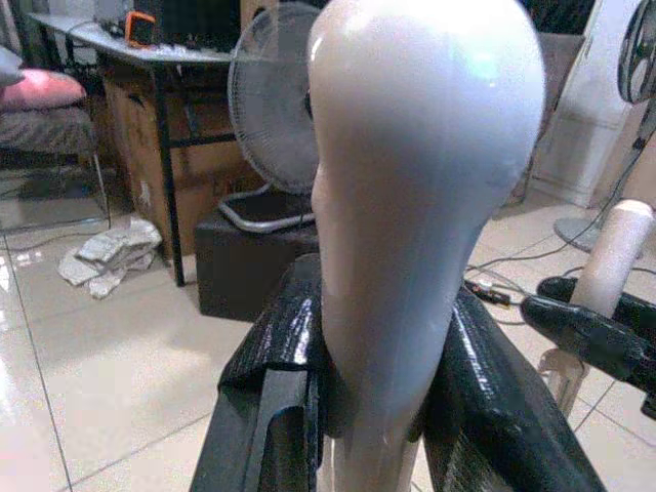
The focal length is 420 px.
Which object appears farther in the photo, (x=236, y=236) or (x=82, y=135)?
(x=82, y=135)

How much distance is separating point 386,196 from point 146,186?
1.475 m

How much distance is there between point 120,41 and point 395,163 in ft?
4.460

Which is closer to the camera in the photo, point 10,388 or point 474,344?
point 474,344

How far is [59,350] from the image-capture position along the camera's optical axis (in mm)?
1021

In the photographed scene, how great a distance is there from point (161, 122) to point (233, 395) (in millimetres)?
1117

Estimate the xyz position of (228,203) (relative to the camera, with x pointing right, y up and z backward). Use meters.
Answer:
(-0.279, 0.114, -1.117)

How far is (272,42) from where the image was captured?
0.895m

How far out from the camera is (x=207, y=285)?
1.121 metres

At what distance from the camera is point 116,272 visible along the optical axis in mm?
1275

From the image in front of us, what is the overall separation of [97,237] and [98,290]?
214 millimetres

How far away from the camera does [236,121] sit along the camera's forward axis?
35.05 inches

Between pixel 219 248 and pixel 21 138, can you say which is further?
pixel 21 138

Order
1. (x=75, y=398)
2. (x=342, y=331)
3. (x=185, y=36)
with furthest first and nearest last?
(x=185, y=36)
(x=75, y=398)
(x=342, y=331)

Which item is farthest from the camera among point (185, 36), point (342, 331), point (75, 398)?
point (185, 36)

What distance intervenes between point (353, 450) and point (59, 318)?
1.281m

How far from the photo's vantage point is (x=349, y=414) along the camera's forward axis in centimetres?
6.6

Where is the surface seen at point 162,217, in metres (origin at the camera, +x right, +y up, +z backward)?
(-0.534, 0.089, -1.310)

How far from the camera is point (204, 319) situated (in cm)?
116.0

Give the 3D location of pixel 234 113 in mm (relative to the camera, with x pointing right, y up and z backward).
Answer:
(-209, 283, -887)

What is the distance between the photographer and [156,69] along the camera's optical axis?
0.972 m

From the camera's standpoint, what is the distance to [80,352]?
102.0 cm
